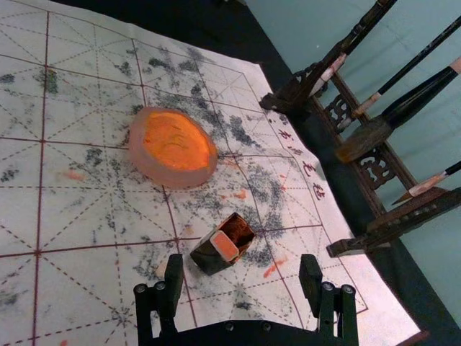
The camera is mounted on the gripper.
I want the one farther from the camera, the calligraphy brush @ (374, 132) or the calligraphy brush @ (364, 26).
The calligraphy brush @ (364, 26)
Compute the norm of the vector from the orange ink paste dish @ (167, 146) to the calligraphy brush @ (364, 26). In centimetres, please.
Approx. 30.6cm
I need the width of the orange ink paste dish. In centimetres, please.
Approx. 9.1cm
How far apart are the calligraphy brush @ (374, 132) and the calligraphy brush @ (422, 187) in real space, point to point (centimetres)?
Approx. 7.6cm
